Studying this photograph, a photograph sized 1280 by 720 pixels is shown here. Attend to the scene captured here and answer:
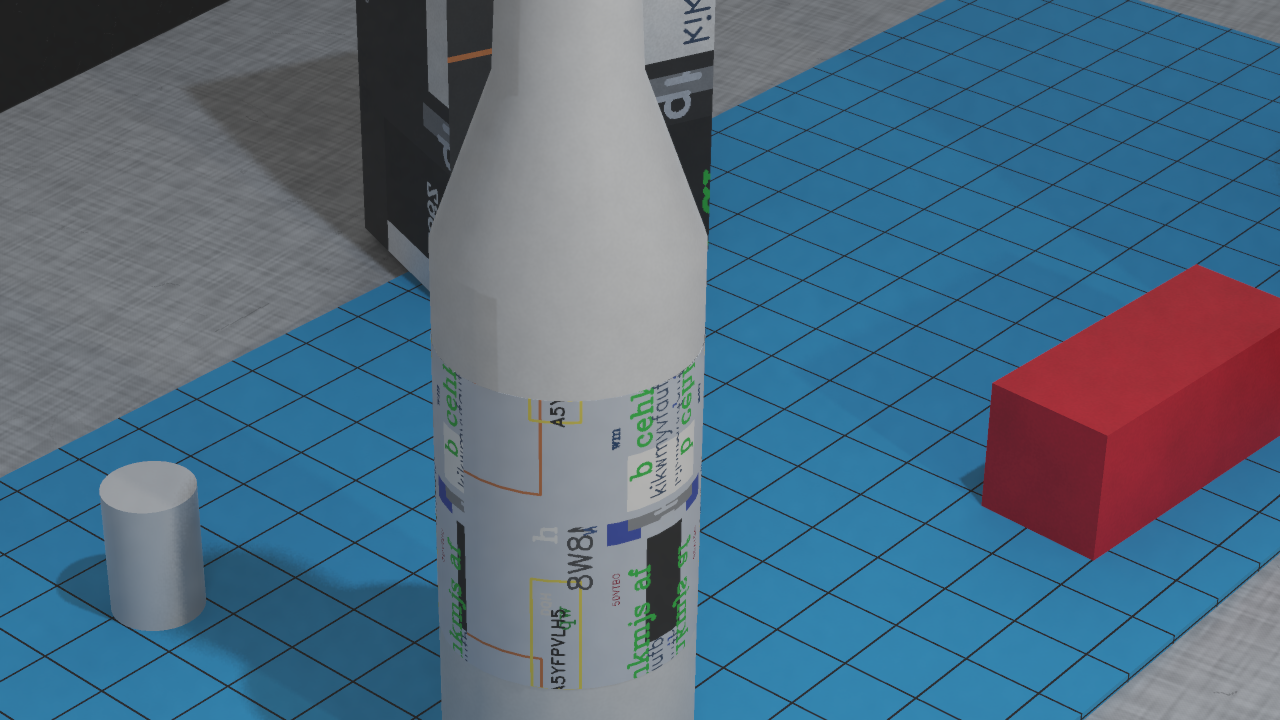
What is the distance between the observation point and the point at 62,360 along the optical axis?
831 mm

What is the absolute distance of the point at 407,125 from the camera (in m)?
0.847

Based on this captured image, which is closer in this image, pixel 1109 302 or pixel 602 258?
pixel 602 258

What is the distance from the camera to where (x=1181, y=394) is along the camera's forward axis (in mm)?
744

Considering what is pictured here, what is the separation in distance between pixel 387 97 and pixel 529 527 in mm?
282

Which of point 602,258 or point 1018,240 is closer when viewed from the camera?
point 602,258

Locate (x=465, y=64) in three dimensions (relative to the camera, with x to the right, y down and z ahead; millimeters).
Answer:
(-51, -86, 812)

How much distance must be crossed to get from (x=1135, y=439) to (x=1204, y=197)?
0.705 ft

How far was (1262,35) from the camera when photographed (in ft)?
3.448

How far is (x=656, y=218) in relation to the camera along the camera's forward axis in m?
0.580

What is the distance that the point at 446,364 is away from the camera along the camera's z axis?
600mm

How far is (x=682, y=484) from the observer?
24.18 inches

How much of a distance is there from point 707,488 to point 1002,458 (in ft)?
0.267

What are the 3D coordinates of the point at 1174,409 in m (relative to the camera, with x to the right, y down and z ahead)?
(0.142, 0.013, 0.745)

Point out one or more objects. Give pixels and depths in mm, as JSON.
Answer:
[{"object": "cylinder", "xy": [153, 545], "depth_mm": 697}]

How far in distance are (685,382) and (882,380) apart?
9.03 inches

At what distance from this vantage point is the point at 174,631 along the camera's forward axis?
2.328 feet

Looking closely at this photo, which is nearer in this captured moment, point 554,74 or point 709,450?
point 554,74
